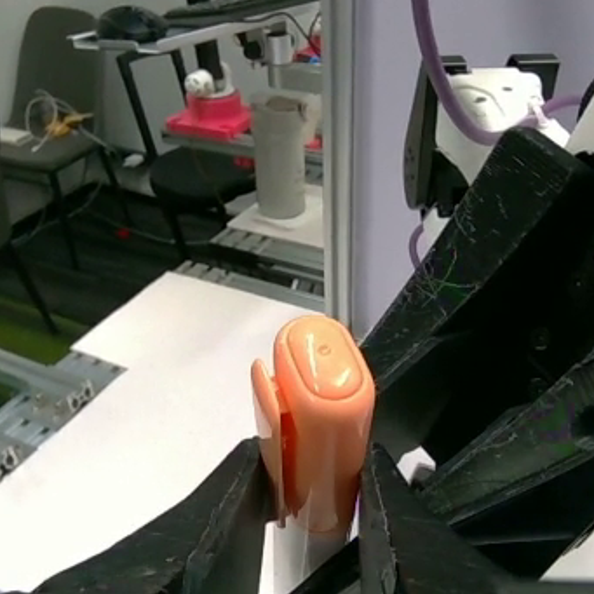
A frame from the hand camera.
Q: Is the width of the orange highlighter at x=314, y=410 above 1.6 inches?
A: Nope
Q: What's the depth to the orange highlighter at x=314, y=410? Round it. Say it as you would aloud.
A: Four inches
